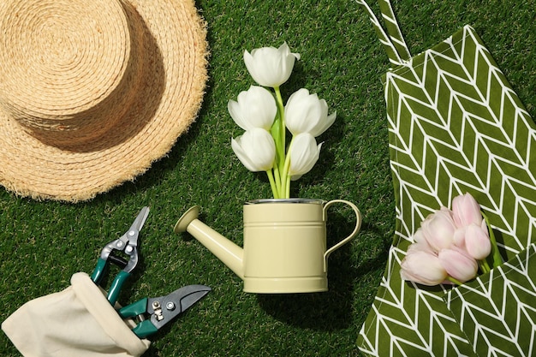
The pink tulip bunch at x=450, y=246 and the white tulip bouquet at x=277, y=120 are 27.8cm apart.
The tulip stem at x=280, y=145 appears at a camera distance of 113.8cm.
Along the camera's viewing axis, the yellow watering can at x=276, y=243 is 108.5cm out.
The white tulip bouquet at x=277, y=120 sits 114.7cm from the camera.
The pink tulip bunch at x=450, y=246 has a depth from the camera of 105.2cm.
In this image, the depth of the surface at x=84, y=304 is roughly 115.3cm.
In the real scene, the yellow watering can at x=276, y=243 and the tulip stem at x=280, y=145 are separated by 13.5cm, point to point.
